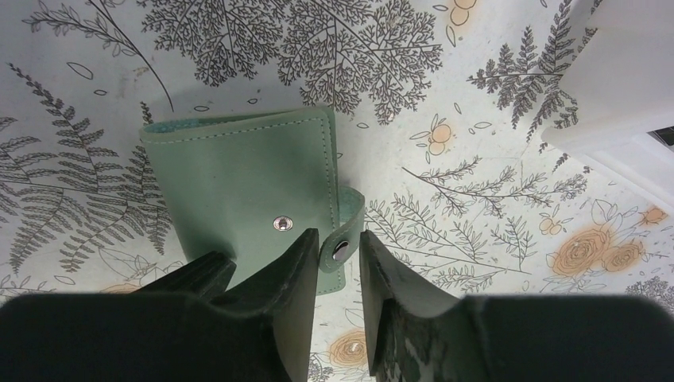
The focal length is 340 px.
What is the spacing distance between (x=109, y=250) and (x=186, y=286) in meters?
0.065

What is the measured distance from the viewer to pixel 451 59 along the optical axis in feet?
0.497

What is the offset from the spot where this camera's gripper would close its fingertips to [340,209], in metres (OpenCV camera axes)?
(0.001, -0.011, 0.018)

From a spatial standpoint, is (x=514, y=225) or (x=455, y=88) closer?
(x=455, y=88)

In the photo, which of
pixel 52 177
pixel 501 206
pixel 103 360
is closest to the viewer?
pixel 103 360

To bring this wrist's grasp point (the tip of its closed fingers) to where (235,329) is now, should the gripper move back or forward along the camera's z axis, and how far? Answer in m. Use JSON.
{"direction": "back", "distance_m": 0.106}

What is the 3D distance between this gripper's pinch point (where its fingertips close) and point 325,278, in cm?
4.1

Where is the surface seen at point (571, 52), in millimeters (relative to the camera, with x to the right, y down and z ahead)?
(110, -67, 161)

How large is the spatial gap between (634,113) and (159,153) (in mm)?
174

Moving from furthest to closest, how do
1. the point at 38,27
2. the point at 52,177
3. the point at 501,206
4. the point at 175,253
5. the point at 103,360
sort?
the point at 501,206 → the point at 175,253 → the point at 52,177 → the point at 38,27 → the point at 103,360

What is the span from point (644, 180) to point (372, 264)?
14.8 cm

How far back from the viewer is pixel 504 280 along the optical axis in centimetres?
23.8

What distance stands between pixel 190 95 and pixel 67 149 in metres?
0.056

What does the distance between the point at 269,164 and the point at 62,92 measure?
8.3 centimetres

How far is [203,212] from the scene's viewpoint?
14.7cm

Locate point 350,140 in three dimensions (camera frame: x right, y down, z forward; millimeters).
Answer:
(5, -26, 162)

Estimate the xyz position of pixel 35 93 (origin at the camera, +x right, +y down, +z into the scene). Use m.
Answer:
(-0.116, -0.038, 0.129)

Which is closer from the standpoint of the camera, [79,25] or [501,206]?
[79,25]

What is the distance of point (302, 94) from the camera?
14.8 centimetres

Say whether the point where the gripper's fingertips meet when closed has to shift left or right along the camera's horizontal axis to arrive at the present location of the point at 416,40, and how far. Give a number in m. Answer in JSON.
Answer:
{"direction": "right", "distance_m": 0.033}

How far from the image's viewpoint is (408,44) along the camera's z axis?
5.72 inches

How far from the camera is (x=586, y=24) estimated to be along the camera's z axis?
0.155 metres

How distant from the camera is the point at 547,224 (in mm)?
217

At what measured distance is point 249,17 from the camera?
12.9 cm

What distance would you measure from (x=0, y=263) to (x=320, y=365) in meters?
0.193

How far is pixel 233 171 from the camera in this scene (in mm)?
138

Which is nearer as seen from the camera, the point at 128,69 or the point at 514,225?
the point at 128,69
